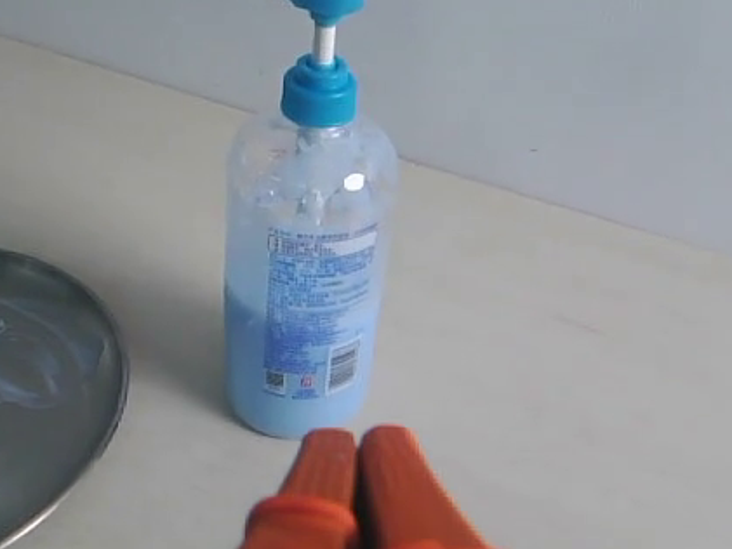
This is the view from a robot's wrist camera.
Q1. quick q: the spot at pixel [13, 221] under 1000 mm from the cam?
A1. Yes

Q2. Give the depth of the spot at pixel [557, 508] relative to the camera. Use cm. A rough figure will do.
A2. Roughly 48 cm

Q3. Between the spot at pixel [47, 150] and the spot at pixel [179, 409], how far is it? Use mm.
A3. Roughly 305 mm

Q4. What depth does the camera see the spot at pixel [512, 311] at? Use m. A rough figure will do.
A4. Roughly 0.61 m

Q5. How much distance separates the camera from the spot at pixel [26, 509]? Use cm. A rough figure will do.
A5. Roughly 44 cm

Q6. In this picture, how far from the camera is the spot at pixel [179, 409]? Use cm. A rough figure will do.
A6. Roughly 51 cm

